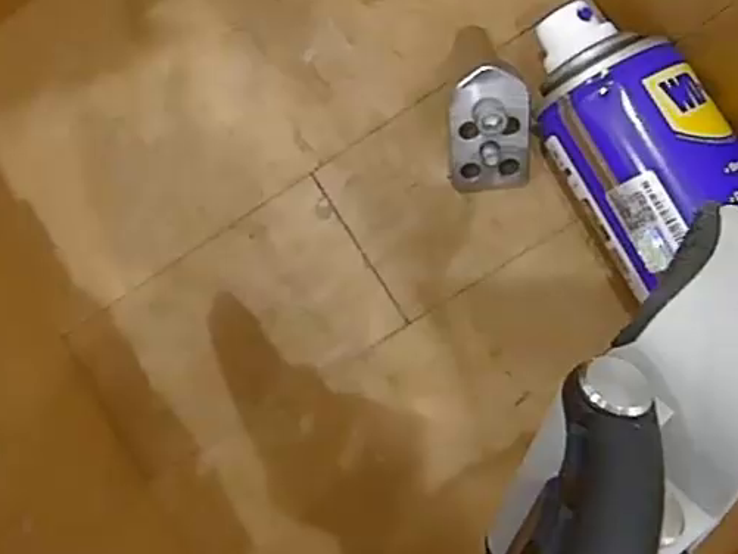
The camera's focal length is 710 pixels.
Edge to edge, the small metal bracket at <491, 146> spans 2.5 cm.
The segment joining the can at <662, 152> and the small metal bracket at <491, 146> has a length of 5.0 cm.
